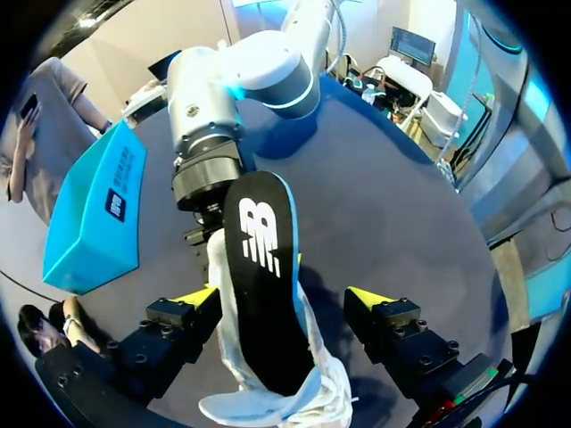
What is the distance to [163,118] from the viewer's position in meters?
0.52

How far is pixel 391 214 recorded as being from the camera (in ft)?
0.89

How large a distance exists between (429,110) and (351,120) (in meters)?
1.76

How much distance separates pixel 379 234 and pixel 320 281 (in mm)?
113

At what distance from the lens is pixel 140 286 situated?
25.0 centimetres

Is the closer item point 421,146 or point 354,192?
point 354,192

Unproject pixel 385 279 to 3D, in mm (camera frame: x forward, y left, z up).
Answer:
(227, -142, -86)

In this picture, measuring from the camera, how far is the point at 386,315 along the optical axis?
2.59 inches

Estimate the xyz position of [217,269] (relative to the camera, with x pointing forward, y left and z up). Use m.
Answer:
(0.155, 0.059, -0.045)

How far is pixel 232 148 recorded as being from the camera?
18.1cm

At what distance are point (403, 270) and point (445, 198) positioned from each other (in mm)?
191

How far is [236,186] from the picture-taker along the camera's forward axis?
136 mm

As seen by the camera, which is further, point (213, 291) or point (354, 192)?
point (354, 192)

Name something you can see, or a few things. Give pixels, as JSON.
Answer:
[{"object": "long black foam insole", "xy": [263, 268]}]

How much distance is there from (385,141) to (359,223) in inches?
8.73

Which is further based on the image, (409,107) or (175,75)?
(409,107)

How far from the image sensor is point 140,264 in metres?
0.27

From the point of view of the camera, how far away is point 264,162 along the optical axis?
34.2cm
